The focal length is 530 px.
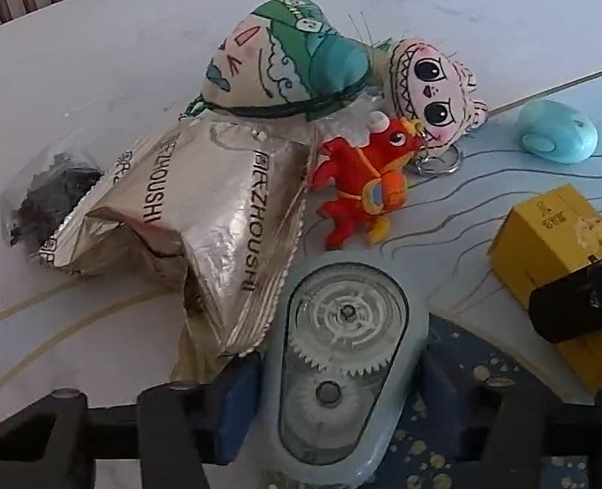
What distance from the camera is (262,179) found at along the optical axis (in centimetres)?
16.8

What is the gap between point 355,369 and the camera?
142mm

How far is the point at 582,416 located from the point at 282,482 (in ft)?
0.284

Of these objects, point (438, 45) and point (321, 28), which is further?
point (438, 45)

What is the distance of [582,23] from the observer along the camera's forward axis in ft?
1.020

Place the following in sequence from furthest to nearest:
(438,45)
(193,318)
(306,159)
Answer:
(438,45)
(306,159)
(193,318)

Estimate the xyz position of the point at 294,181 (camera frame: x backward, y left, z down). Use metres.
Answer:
(-0.177, 0.002, -0.021)

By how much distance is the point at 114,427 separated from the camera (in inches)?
3.64

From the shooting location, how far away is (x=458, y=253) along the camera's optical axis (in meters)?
0.194

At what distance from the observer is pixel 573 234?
15.6 centimetres

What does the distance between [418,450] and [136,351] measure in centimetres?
9.9

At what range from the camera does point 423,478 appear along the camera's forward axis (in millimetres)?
142

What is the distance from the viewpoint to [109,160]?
0.788 ft

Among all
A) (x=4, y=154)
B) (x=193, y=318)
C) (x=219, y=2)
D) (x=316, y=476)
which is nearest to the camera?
(x=316, y=476)

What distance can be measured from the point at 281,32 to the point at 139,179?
0.271 feet

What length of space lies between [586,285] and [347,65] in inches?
4.57

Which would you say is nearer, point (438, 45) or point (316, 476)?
point (316, 476)

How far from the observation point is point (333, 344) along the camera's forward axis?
147 mm

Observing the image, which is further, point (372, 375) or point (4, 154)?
point (4, 154)

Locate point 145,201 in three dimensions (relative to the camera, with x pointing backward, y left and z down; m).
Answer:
(-0.158, 0.048, -0.013)

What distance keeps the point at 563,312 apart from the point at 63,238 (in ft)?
0.540

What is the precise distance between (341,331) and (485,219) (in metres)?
0.090

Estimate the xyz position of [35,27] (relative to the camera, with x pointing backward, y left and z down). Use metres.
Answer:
(-0.347, 0.206, -0.163)
